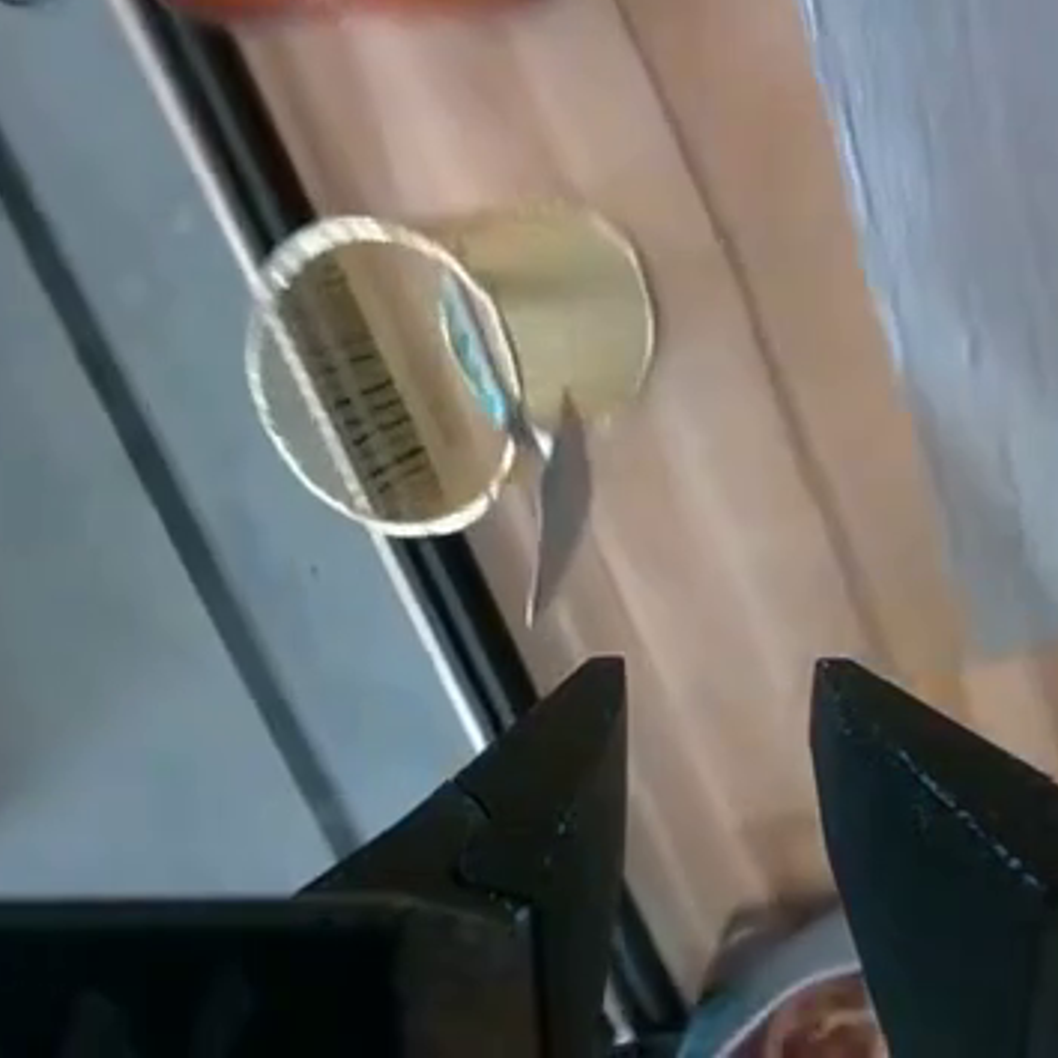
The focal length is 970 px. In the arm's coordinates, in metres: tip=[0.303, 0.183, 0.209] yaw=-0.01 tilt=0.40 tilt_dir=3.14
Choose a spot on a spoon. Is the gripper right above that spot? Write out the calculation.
Spoon: pixel (557, 506)
Going straight down, the gripper lands at: (944, 368)
Offset right in the picture ~ -0.131 m
Offset up in the picture ~ -0.060 m
Picture right, in the arm's axes = (cos(yaw), sin(yaw)) = (cos(-0.01), sin(-0.01)) = (1.000, -0.010)
Picture up, in the arm's axes = (-sin(yaw), cos(yaw)) = (0.010, 1.000)
Move = offset right * picture right + offset up * picture up = -0.131 * (1.000, -0.010) + (-0.060) * (0.010, 1.000) = (-0.132, -0.059) m
Target = tip + move = (0.303, 0.183) + (-0.132, -0.059) = (0.171, 0.124) m
Distance to move = sqrt((-0.132)**2 + (-0.059)**2) = 0.145 m
Lined up (within 0.02 m)? 0.145 >= 0.02, so no
